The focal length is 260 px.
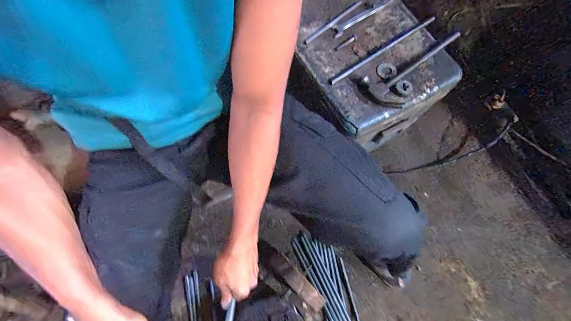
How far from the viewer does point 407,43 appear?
0.622 metres

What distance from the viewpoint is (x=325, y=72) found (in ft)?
1.975

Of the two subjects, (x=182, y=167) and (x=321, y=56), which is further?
(x=321, y=56)

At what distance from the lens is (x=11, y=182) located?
295mm

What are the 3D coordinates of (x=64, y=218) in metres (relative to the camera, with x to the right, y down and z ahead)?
(-0.286, 0.075, 0.332)

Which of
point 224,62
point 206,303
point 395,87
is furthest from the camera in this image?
point 206,303

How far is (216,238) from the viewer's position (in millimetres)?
854

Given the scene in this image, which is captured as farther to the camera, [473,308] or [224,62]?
[473,308]

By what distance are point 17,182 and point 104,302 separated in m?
0.182

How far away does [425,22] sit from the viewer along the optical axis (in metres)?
0.638

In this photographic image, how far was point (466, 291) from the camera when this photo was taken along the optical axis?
807 millimetres

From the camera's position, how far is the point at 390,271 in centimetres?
79.9

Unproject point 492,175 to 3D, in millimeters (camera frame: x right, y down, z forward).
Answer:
(711, 51, 879)

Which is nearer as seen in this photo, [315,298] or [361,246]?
[315,298]

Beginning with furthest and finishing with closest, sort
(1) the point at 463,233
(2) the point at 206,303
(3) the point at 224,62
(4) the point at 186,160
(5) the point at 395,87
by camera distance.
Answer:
(1) the point at 463,233 → (2) the point at 206,303 → (5) the point at 395,87 → (4) the point at 186,160 → (3) the point at 224,62

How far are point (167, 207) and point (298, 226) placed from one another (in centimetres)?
46.3

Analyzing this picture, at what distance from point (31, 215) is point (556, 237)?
1284mm

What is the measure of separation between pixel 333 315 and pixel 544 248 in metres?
0.711

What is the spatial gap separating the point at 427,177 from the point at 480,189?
0.574ft

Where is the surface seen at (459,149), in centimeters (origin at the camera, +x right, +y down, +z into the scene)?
(63.7, -4.2, 93.7)

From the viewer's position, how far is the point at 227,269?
42.1 centimetres

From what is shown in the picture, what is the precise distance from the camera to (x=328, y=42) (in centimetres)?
62.6

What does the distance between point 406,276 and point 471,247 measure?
0.825 ft
